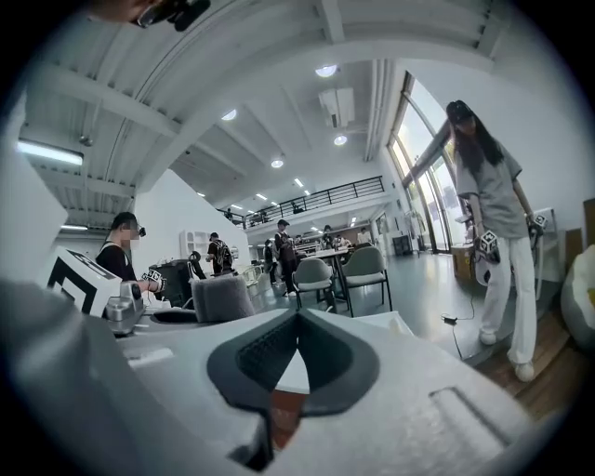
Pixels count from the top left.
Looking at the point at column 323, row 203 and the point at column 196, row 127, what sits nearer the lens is the point at column 196, row 127.
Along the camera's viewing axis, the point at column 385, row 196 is 5.3 metres out.
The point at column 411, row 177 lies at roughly 3.6 metres from the camera.
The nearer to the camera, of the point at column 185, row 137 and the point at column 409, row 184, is the point at column 185, row 137.
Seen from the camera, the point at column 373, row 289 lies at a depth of 2.2 metres.
